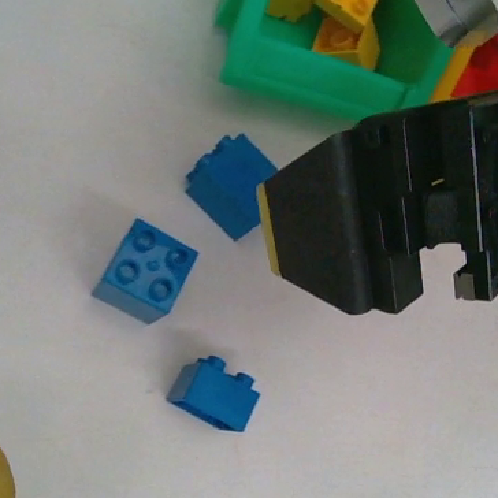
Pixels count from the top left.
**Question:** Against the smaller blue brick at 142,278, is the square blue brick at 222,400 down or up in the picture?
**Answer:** down

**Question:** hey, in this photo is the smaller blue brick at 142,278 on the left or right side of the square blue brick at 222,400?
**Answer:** left

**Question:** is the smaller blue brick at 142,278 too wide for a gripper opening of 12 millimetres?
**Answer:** yes

